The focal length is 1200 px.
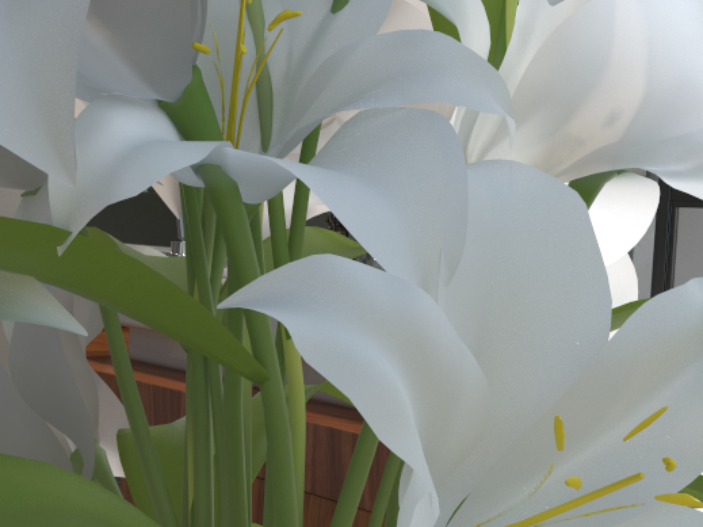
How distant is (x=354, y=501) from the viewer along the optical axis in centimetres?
43

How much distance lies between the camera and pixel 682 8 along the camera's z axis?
1.22 ft

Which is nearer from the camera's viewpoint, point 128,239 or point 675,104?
point 675,104

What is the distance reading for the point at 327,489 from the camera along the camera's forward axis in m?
1.39

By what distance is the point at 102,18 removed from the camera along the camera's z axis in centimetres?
30

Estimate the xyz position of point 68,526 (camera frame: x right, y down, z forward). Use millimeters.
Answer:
(-75, 70, 314)

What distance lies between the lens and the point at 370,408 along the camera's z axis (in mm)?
290

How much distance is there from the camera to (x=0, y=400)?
1.31ft

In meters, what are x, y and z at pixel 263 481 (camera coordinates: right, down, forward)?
(-0.11, 0.27, 1.46)

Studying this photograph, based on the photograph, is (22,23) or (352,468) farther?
(352,468)

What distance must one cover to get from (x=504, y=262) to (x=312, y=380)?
3.97 ft

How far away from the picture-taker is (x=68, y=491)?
0.35m

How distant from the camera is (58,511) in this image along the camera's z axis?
1.10ft

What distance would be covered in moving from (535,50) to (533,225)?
0.25 feet

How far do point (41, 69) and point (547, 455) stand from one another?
0.20 metres

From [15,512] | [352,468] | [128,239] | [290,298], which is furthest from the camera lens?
[128,239]

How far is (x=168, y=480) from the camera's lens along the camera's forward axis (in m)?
0.55

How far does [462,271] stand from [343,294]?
0.18ft

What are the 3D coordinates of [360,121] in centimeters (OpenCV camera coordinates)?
(0, -4, 37)

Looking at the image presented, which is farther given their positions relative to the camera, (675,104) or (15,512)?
(675,104)

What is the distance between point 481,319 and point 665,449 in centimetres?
6

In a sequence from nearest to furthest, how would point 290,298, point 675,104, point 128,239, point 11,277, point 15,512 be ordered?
point 290,298 → point 15,512 → point 11,277 → point 675,104 → point 128,239

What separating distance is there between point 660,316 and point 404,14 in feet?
0.74
